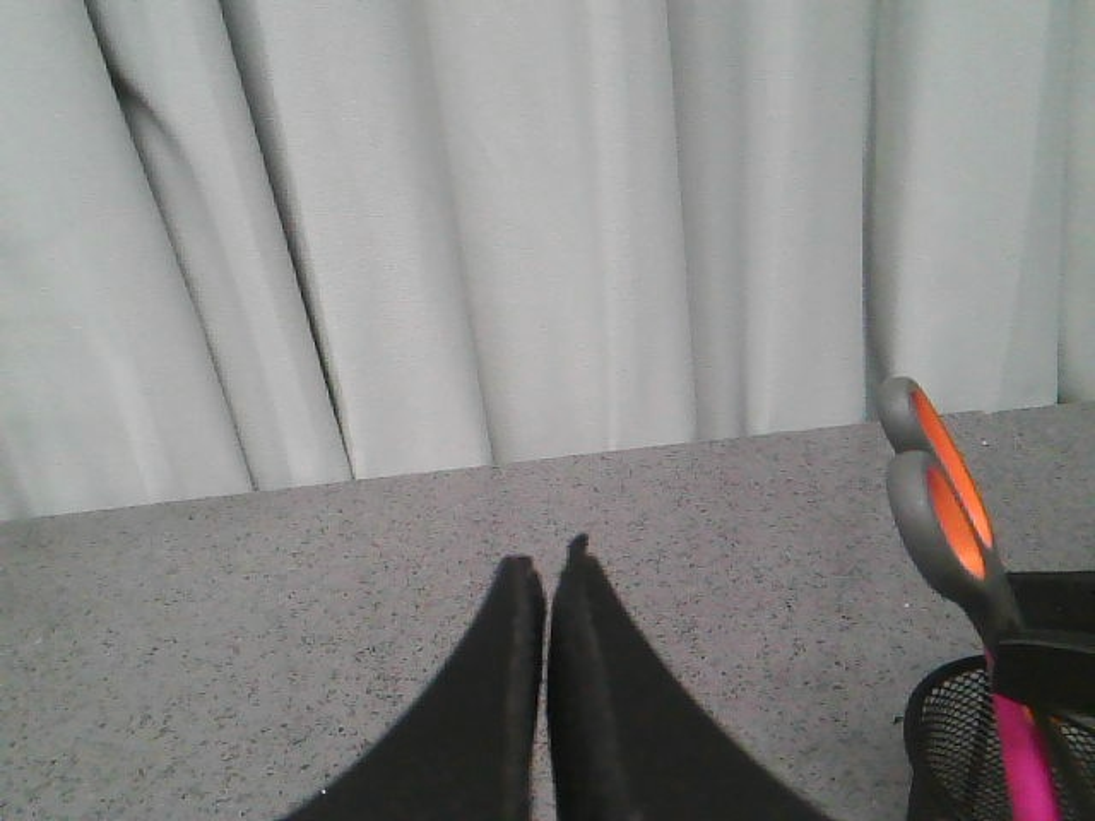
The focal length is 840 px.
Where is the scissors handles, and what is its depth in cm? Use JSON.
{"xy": [941, 496], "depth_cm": 23.8}
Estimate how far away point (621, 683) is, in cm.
8.0
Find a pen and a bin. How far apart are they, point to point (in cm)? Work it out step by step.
Pen: pixel (1027, 753), depth ≈ 22.8 cm
Bin: pixel (967, 734), depth ≈ 29.4 cm
Gap in the image plane ≈ 2.8 cm
Depth gap = 29.4 - 22.8 = 6.6 cm
Total distance = √(gap in the image plane² + depth gap²) = √(2.8² + 6.6²) = 7.2 cm
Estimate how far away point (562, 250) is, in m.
0.602
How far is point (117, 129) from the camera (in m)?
0.526
